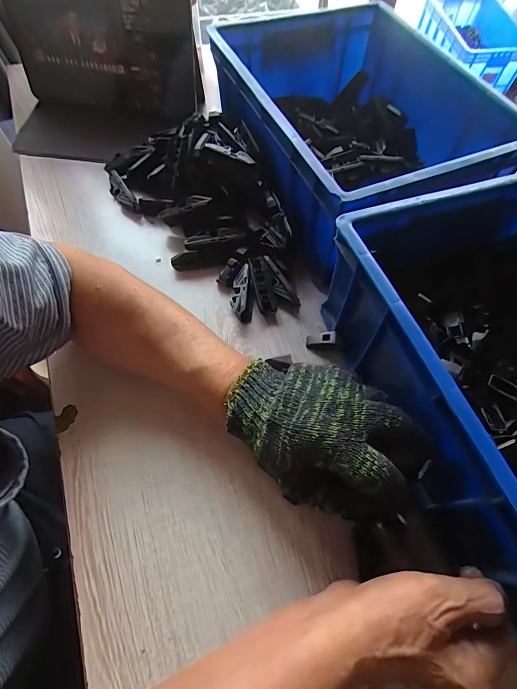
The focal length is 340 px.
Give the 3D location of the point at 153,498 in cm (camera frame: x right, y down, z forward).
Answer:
(-9.3, 13.9, 29.9)

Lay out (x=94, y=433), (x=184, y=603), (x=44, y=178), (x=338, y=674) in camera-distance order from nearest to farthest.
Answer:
1. (x=338, y=674)
2. (x=184, y=603)
3. (x=94, y=433)
4. (x=44, y=178)

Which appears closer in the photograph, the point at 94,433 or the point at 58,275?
the point at 58,275

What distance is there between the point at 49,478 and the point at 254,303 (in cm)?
37.0

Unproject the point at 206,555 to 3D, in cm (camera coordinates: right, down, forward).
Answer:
(-4.3, 17.9, 27.5)

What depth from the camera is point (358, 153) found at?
0.496 meters

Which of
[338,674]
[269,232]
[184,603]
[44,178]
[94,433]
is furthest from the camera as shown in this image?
[44,178]

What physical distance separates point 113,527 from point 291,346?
24.1 centimetres

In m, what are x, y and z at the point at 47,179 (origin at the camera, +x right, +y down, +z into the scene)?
(-0.293, -0.229, 0.509)

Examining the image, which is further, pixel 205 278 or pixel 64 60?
pixel 64 60

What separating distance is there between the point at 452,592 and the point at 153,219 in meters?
0.488

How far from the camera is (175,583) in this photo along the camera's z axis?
26.4 centimetres

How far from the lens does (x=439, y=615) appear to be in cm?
18.3

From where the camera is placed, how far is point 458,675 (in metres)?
0.175

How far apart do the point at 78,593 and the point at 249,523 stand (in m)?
0.142

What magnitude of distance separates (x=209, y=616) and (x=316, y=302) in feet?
1.061

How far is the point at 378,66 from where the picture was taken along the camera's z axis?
0.523 metres

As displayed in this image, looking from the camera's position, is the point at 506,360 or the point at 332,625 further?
the point at 506,360

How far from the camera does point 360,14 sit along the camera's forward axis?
0.512m

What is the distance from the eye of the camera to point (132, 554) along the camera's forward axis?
27.5cm

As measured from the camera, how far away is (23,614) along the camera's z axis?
0.296 meters

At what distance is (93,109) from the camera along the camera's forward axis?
0.574 m

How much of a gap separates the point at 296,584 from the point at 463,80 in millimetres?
581
